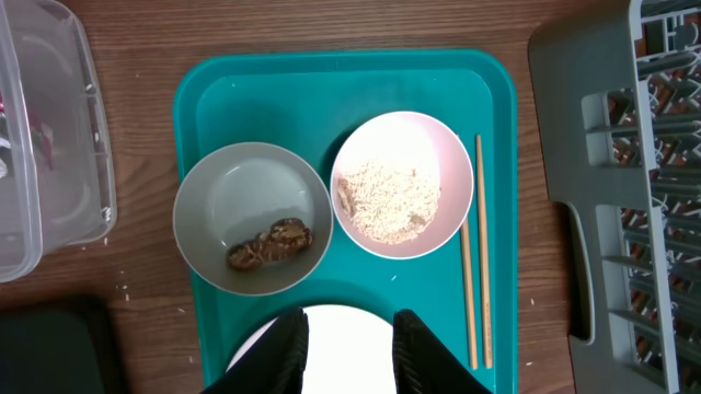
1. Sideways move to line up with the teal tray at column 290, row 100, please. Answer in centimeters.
Close to 5.3 cm to the left.
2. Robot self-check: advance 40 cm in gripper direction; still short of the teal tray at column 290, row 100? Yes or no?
no
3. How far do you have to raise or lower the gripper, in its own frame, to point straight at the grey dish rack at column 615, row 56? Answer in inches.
You'd move 2.0 in up.
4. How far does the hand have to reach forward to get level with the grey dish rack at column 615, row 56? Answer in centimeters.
21.4 cm more.
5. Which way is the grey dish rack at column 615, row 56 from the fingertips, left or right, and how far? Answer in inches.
Looks like 7.8 in to the right.
